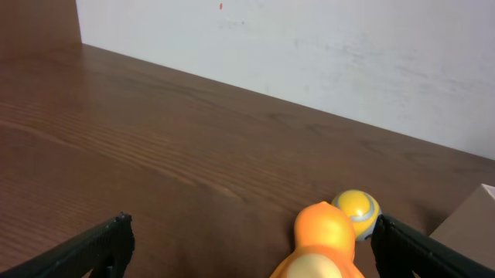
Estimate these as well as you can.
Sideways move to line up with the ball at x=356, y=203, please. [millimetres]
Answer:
right 121 mm
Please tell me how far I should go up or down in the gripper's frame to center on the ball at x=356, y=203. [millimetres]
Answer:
down 116 mm
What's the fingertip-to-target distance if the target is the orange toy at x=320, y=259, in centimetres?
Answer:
13.7 cm
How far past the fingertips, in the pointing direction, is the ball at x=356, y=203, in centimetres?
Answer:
15.1 cm
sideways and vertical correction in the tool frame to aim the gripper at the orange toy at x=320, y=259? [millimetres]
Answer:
right 58 mm / down 104 mm
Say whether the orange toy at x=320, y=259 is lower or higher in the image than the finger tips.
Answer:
lower
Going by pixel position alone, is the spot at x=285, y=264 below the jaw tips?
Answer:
yes
